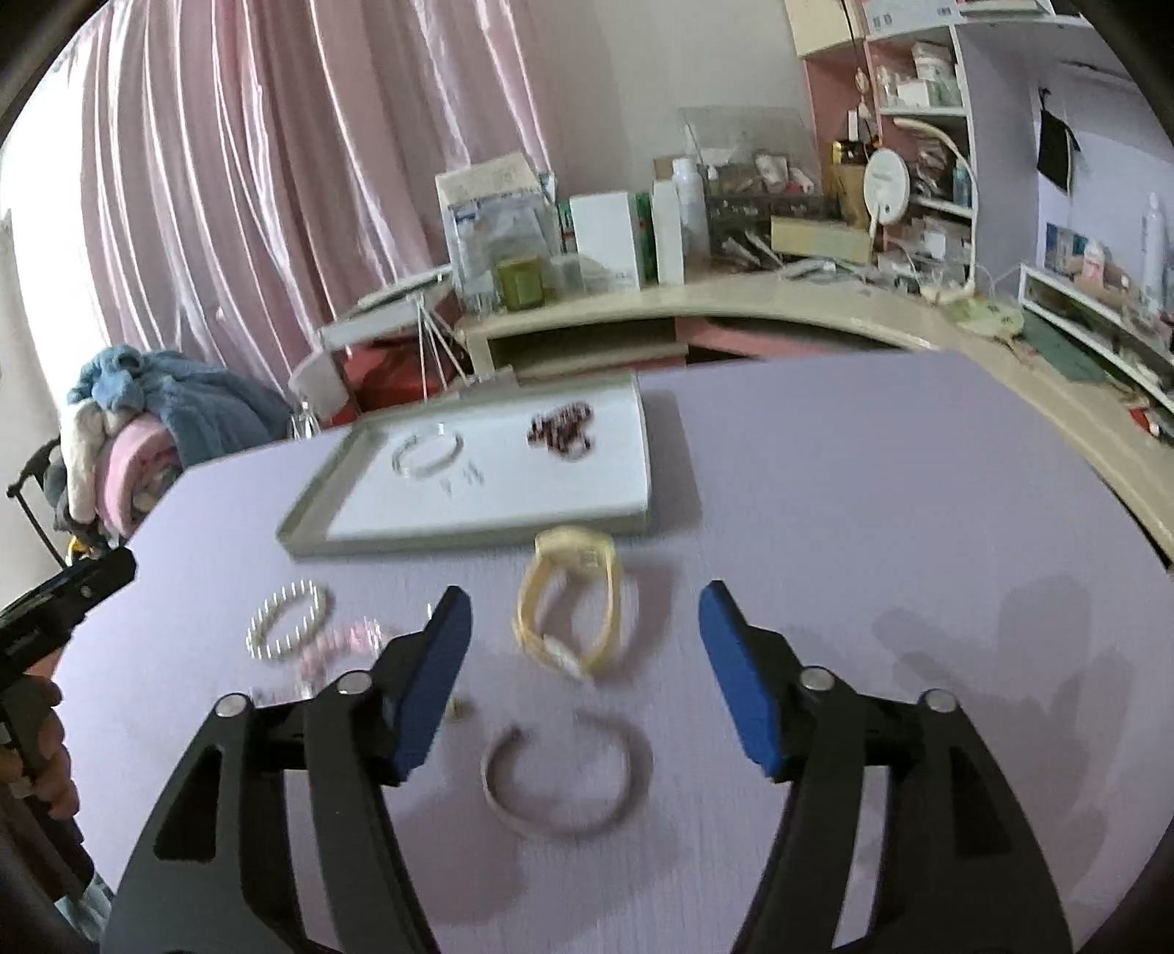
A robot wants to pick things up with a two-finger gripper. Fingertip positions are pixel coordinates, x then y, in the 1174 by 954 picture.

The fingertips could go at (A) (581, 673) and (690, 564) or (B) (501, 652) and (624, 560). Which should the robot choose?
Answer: B

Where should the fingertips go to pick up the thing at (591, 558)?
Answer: [[508, 602], [641, 633]]

